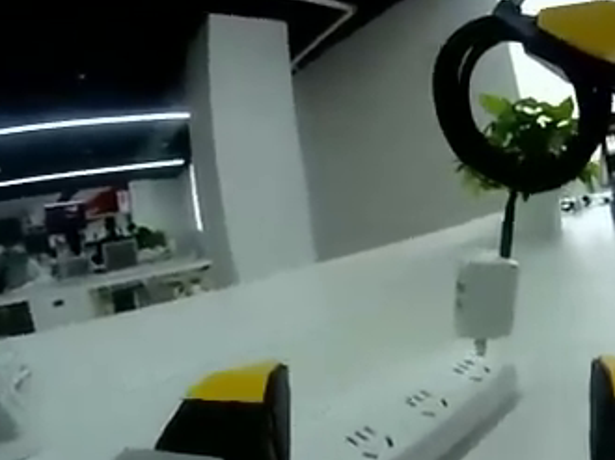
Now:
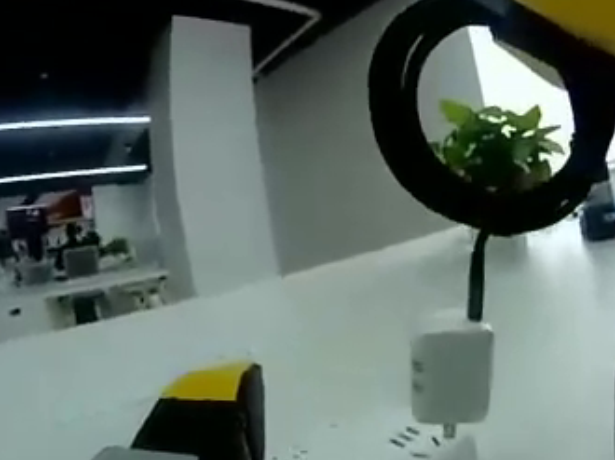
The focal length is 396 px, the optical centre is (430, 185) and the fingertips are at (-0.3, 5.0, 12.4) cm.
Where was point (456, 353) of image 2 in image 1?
[490, 279]
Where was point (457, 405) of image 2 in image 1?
[489, 322]
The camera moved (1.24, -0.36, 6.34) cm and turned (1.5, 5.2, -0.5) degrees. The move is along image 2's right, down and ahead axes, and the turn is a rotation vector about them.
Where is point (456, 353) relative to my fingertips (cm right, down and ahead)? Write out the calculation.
In image 1: (490, 279)
Lens distortion: too large to triangulate
Depth by eye: about 15.7 cm
Right of the camera: about 1.1 cm
Down from the camera: about 7.1 cm
Offset = (right, down, depth) - fingertips = (1.1, 7.1, 15.7) - (-0.3, 5.0, 12.4) = (1.4, 2.1, 3.3) cm
Is that point where the fingertips would close? no
